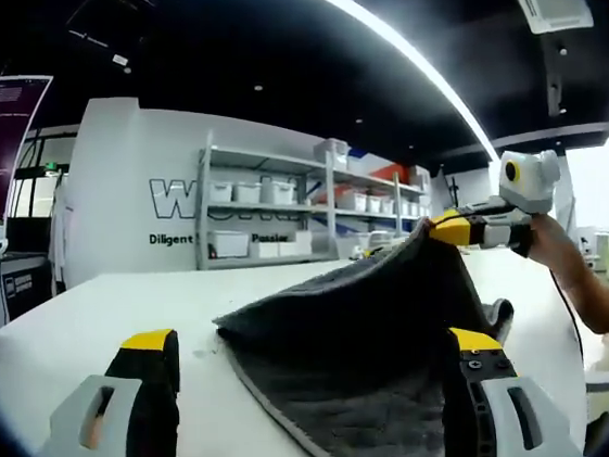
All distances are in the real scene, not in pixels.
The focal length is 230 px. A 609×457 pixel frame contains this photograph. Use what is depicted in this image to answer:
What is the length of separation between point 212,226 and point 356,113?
2.521m

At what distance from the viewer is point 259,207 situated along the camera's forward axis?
2.405 meters

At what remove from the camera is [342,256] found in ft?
8.577

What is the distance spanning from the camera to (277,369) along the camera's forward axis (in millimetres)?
193

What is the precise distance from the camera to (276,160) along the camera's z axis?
8.517 ft

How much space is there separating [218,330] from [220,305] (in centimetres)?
14.8

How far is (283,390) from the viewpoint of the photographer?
0.158 metres

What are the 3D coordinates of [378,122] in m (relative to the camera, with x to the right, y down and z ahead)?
(1.154, -1.682, 3.223)

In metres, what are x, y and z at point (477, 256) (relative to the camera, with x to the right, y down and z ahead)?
(0.968, 0.155, 1.019)

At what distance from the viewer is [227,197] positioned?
2300mm

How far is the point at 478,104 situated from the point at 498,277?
366.8 cm

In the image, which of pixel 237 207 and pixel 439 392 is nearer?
pixel 439 392

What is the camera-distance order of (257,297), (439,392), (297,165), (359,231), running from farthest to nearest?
(359,231), (297,165), (257,297), (439,392)

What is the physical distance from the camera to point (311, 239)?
2905mm

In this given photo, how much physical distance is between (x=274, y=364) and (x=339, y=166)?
10.025 feet

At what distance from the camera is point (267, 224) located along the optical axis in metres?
3.046

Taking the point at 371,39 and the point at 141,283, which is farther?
the point at 371,39
